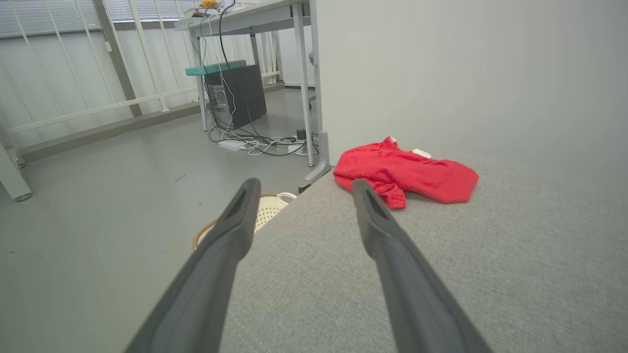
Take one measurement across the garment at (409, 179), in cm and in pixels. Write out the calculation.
Real size ≈ 20.4 cm
Edges: (342, 154), (467, 201)
Size in the image = sqrt((467 - 342)^2 + (201 - 154)^2) = 134 px
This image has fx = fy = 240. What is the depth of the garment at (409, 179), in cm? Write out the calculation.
Distance from the camera = focal length * real size / size in the image = 240 * 20.4 / 134 = 36.5 cm
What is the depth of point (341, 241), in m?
0.293
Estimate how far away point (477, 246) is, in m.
0.258
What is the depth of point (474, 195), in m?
0.337
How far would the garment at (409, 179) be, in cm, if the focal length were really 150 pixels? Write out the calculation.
Distance from the camera = focal length * real size / size in the image = 150 * 20.4 / 134 = 22.8 cm
